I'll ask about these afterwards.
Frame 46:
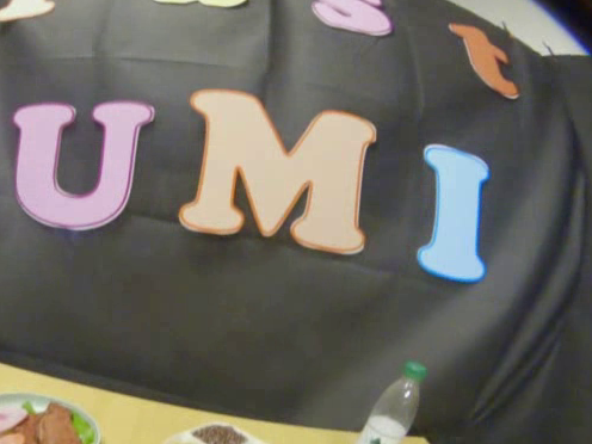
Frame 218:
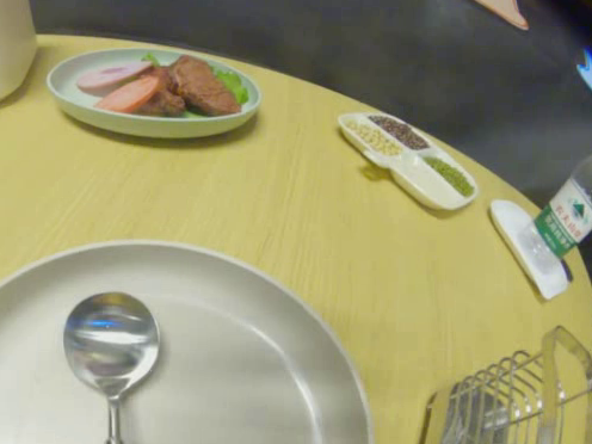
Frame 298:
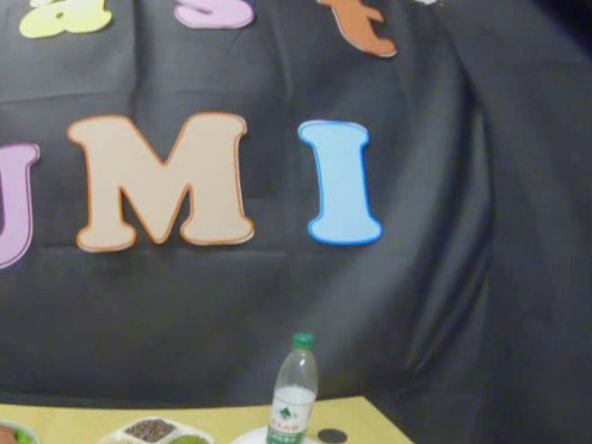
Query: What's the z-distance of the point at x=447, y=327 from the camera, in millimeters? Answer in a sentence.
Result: Measured from the camera, the point at x=447, y=327 is 850 mm away.
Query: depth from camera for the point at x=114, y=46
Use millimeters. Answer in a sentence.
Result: The camera is separated from the point at x=114, y=46 by 761 mm.
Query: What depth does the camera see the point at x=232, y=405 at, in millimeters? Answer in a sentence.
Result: Measured from the camera, the point at x=232, y=405 is 774 mm away.
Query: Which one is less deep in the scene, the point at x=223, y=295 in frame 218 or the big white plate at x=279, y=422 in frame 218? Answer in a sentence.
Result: Comparing the point at x=223, y=295 in frame 218 with the big white plate at x=279, y=422 in frame 218, the nearer to the camera is the big white plate at x=279, y=422 in frame 218.
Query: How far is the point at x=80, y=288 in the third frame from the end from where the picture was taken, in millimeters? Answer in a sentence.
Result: The point at x=80, y=288 in the third frame from the end is at a depth of 678 mm.
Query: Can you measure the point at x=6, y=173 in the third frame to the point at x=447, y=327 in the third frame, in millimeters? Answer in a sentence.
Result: As the crow flies, the point at x=6, y=173 in the third frame to the point at x=447, y=327 in the third frame is 1051 mm.
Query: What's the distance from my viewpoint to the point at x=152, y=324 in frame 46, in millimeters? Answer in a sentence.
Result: From where the picture was taken, the point at x=152, y=324 in frame 46 is about 701 mm away.
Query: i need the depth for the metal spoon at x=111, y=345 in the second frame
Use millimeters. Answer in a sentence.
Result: The metal spoon at x=111, y=345 in the second frame appears at a camera distance of 156 mm.
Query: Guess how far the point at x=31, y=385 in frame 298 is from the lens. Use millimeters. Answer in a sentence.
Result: The point at x=31, y=385 in frame 298 lies at roughly 638 mm from the camera.
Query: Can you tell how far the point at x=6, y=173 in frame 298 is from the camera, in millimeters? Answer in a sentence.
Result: In camera coordinates, the point at x=6, y=173 in frame 298 has a depth of 666 mm.
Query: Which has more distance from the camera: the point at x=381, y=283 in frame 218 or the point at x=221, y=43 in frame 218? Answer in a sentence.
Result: Looking at the point at x=221, y=43 in frame 218 and the point at x=381, y=283 in frame 218, the one further back is the point at x=221, y=43 in frame 218.
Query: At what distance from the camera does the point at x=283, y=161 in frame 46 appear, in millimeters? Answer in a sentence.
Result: The depth of the point at x=283, y=161 in frame 46 is 760 mm.
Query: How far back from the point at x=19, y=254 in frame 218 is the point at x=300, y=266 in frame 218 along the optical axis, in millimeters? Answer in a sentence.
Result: Taking the point at x=19, y=254 in frame 218 as the reference, the point at x=300, y=266 in frame 218 is farther away by 75 mm.
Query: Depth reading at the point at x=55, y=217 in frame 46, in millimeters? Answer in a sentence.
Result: From the lens, the point at x=55, y=217 in frame 46 is about 678 mm away.
